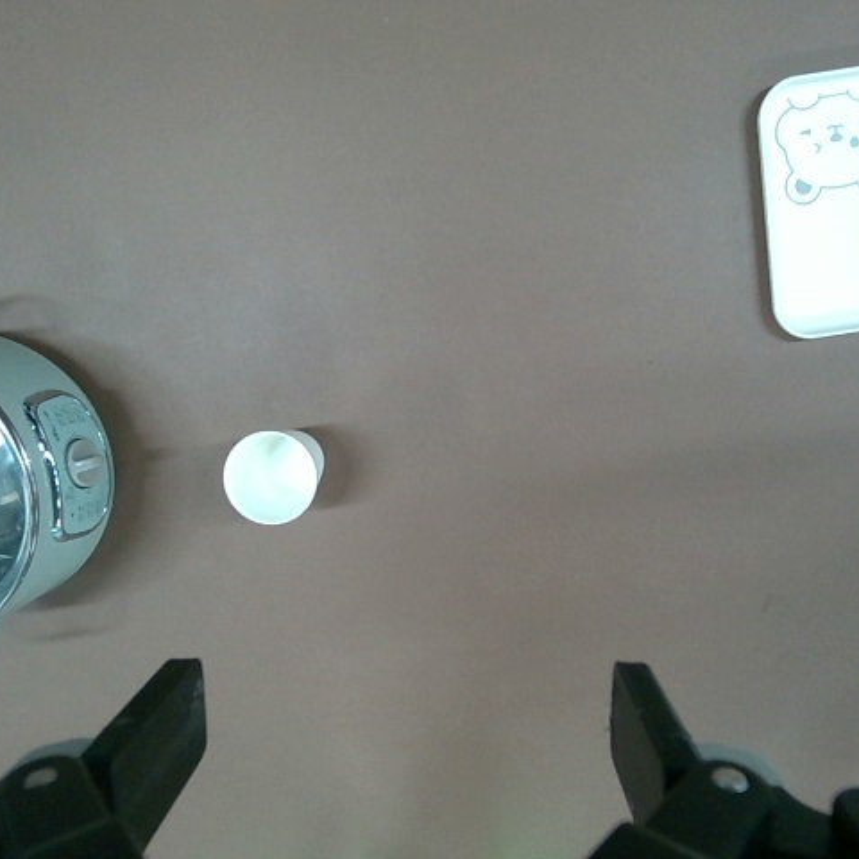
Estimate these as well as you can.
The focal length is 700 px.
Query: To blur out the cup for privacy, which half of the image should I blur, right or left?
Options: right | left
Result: left
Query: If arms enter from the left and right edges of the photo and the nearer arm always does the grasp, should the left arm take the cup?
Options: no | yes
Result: yes
